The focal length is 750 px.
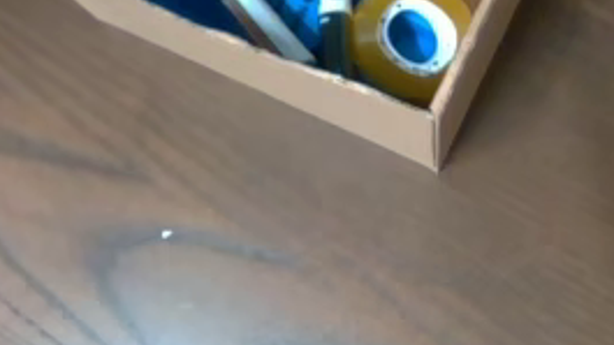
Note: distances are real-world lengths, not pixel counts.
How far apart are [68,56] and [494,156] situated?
0.221m

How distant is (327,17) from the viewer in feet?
1.096

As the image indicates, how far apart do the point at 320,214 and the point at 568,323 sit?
12.7 centimetres

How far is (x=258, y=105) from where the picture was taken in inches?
14.93

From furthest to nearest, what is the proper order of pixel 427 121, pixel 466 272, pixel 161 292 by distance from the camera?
pixel 161 292 > pixel 466 272 > pixel 427 121

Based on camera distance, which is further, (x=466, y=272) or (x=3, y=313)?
(x=3, y=313)

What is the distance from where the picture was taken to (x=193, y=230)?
37.3 cm

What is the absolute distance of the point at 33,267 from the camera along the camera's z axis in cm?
38.3

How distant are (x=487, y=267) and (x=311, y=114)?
0.113 metres

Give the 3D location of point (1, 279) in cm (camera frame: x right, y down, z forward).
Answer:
(-14.9, 5.3, 38.5)

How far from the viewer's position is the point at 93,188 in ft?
1.264

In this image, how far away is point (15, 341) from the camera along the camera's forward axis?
37.7 centimetres

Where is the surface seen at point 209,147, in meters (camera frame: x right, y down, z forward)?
(-0.046, -0.012, 0.379)

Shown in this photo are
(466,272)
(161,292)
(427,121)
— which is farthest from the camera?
(161,292)

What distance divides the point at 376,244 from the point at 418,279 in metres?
0.026

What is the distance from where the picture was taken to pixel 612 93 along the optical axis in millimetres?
350

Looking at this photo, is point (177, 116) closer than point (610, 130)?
No

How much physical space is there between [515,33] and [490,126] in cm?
4.8

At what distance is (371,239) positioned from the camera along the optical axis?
14.04 inches

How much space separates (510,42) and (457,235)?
9.8 cm

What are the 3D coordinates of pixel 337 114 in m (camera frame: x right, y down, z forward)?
(0.015, -0.026, 0.338)

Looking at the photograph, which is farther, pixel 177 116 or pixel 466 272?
pixel 177 116

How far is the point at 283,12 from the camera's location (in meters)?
0.353
